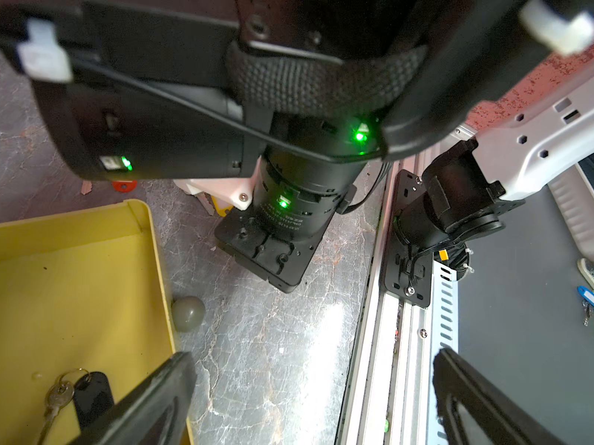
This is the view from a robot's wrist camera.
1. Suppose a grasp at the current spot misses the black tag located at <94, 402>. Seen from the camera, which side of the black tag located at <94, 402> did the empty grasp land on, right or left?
Right.
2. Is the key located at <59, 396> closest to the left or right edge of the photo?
Left.
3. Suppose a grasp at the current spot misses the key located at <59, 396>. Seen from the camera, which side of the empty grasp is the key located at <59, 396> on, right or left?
Left.
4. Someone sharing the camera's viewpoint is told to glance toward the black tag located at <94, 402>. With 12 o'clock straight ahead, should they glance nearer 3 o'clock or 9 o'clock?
9 o'clock.
